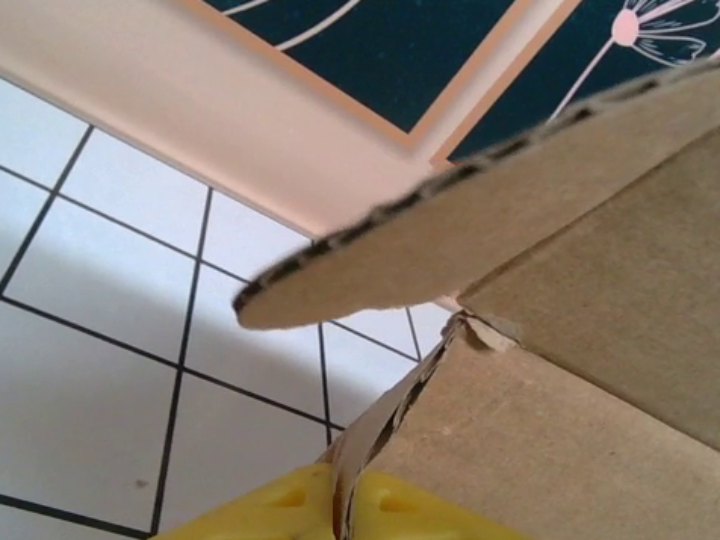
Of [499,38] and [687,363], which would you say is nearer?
[687,363]

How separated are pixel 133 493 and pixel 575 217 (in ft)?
0.821

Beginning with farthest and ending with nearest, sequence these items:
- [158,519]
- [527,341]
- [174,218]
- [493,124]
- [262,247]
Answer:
[493,124]
[262,247]
[174,218]
[158,519]
[527,341]

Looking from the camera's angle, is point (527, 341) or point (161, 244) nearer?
point (527, 341)

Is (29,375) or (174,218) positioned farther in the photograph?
(174,218)

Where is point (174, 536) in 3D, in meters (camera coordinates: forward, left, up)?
(0.069, 0.022, -0.032)

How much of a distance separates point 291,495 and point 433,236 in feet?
0.140

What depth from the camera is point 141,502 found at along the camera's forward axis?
0.256 m

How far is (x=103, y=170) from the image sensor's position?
410 millimetres

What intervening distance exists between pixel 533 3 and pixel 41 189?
37.8cm

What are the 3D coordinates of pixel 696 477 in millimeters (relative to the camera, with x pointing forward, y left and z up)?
(98, -54, -34)

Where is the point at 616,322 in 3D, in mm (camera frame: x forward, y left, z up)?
(79, -33, -7)

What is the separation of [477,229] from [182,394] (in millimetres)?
281

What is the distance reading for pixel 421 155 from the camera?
0.534m

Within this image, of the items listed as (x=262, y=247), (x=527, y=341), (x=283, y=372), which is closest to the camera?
(x=527, y=341)

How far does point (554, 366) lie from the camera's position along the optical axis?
8.4cm

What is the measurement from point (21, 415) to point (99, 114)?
0.295 metres

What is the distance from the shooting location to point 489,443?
91 millimetres

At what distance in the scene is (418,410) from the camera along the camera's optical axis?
0.087 metres

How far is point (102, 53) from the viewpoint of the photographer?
0.448 metres

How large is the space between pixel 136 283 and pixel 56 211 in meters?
0.067

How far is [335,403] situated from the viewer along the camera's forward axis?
38.8cm

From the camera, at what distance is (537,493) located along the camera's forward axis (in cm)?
9.6
